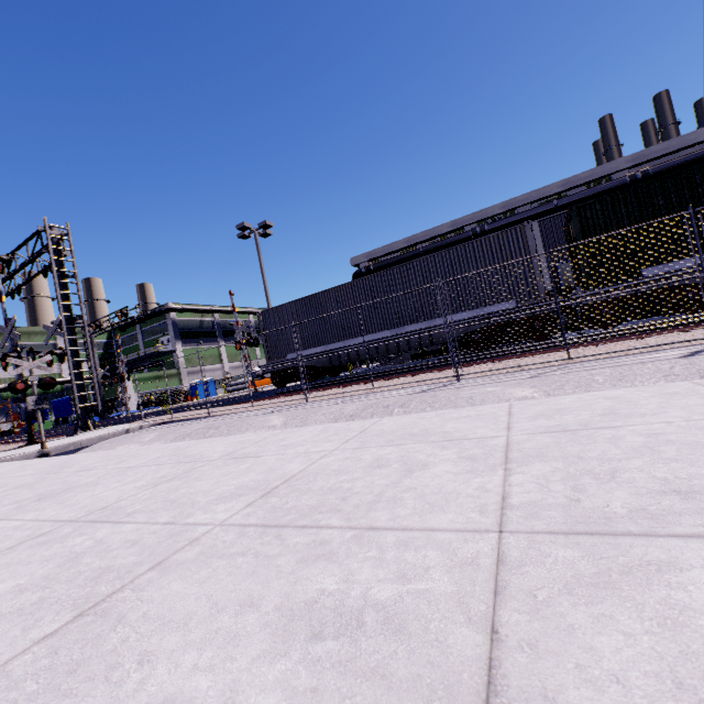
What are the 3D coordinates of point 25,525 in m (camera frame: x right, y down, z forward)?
(-2.33, 1.24, 2.51)

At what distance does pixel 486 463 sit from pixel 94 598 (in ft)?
6.03

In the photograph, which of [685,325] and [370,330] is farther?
[370,330]

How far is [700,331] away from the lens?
636cm

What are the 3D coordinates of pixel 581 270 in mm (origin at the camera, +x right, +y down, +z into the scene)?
(7035, -2514, 10797)

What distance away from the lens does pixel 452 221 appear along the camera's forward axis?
95.0 ft

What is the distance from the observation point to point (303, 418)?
274 inches

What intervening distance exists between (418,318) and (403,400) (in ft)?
25.3

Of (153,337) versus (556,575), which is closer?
(556,575)

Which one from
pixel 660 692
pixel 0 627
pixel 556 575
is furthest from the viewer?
pixel 0 627

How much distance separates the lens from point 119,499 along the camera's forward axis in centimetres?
270

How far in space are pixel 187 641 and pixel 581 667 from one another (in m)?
0.98

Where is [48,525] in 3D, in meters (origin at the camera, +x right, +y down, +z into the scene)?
(-2.07, 1.18, 2.40)

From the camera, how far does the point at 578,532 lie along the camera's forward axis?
44.8 inches

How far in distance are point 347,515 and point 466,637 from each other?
0.85 meters

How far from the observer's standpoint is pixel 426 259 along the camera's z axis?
13242mm

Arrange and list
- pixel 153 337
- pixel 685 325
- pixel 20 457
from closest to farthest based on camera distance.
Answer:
pixel 685 325
pixel 20 457
pixel 153 337

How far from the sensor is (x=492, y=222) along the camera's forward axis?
88.9ft

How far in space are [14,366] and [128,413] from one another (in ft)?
66.4

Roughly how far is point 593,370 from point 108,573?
6.33m

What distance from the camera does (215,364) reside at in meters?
57.7

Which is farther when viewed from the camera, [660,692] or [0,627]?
[0,627]

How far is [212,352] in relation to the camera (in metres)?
57.9
